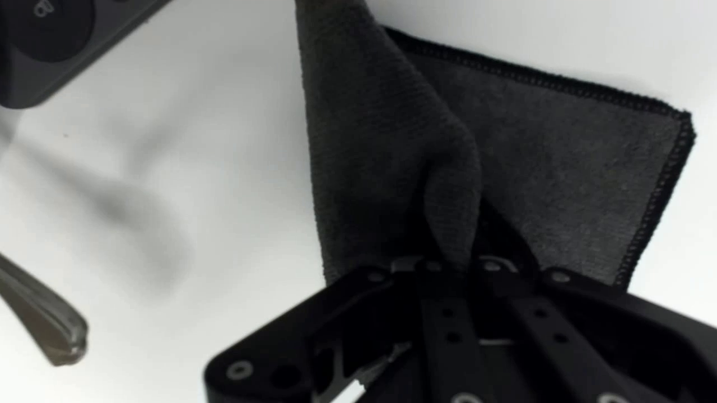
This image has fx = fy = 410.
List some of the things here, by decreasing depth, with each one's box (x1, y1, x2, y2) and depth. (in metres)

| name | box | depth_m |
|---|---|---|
| black remote control | [0, 0, 170, 109] | 0.163 |
| metal utensil handle | [0, 255, 88, 366] | 0.129 |

